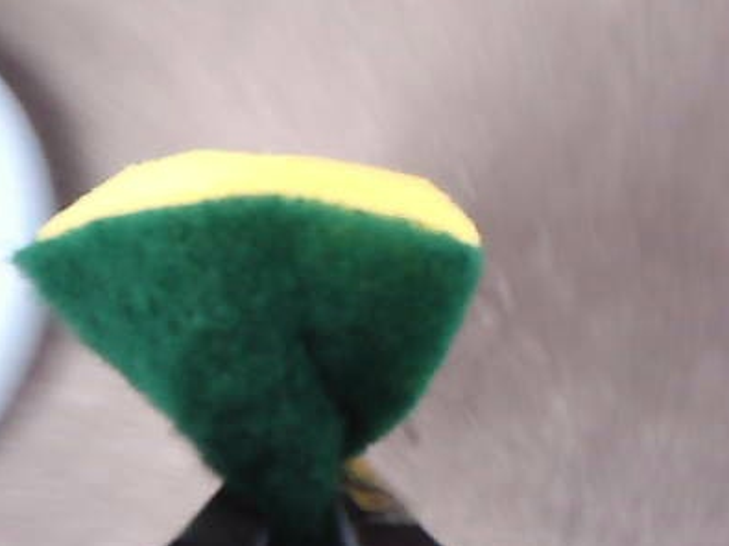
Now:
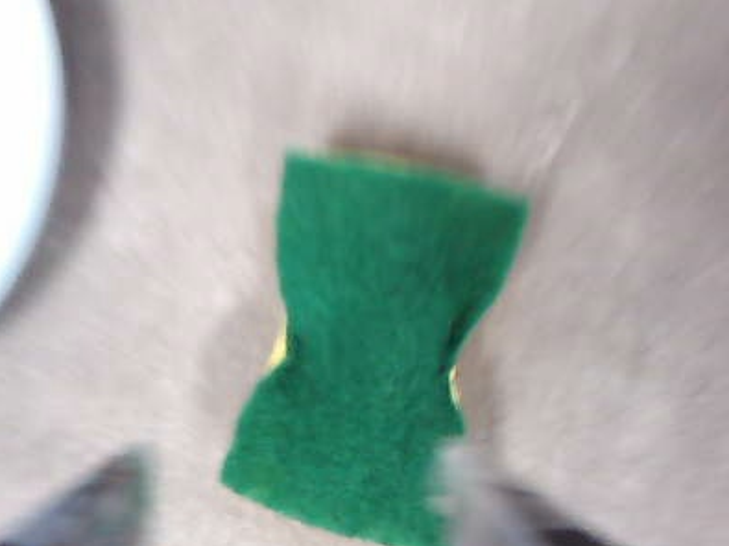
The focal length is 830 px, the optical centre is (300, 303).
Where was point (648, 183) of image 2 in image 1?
[573, 360]
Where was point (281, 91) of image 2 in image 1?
hidden
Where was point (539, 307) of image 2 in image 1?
[482, 471]
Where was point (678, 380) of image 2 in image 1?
[608, 543]
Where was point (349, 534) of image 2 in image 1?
out of view
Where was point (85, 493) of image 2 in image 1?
on the gripper
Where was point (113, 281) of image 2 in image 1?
[74, 440]
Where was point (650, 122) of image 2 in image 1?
[572, 307]
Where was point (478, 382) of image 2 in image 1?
hidden
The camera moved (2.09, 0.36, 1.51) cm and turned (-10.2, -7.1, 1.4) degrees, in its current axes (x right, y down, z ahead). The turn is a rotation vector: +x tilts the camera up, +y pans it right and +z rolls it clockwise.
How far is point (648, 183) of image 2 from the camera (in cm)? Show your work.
Match in image 1: (573, 360)
Lens distortion: small
Without the rotation = (573, 360) rotated by (10.2, 7.1, -1.4) degrees = (694, 202)
Disparity in x = 694 − 648 = 46 px
Pixels from centre = 694 − 300 = 394 px
Depth = (focal length × move right − pixels from centre × move ahead) ÷ disparity = (830 × 2.09 − 394 × 1.51) ÷ 46 = (1734.7 − 594.94) ÷ 46 = 1139.76 ÷ 46 = 24.8 cm
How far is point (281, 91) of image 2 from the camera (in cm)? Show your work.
Match in image 1: hidden, so can't triangulate
Estimated depth ≈ 25.9 cm
